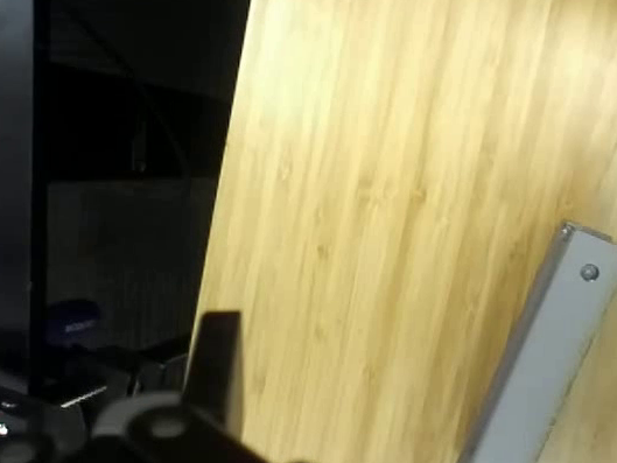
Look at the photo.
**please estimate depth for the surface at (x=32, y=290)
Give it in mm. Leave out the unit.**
420

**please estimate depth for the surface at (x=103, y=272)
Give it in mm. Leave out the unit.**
1249

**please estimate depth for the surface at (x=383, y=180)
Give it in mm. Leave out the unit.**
405

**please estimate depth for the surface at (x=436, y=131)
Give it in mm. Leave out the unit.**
396

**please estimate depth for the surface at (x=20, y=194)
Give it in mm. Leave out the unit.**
415

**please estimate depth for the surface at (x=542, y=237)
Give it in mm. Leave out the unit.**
386

